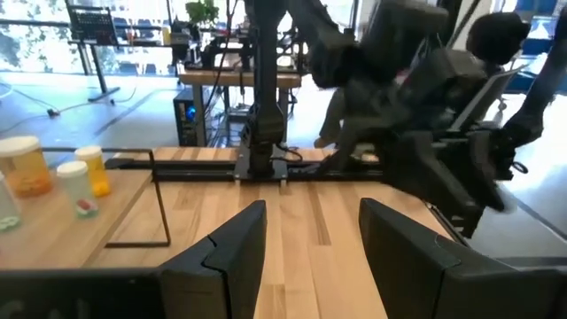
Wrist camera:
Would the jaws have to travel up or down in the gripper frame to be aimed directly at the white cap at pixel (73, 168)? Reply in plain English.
Go down.
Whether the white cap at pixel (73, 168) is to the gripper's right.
nope
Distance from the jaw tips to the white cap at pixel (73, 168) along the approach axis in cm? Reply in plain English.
Around 18.6 centimeters forward.
